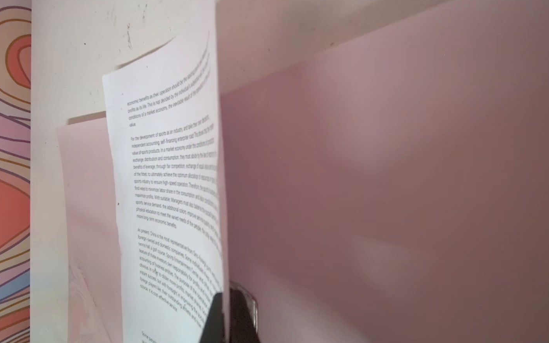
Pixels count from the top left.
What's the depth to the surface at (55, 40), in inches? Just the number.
11.8
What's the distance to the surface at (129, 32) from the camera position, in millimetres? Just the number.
203
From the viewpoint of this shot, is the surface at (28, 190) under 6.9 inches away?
No
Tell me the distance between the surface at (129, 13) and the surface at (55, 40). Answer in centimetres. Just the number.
19.8
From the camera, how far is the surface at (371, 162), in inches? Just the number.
4.5
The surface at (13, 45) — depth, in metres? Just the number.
0.375
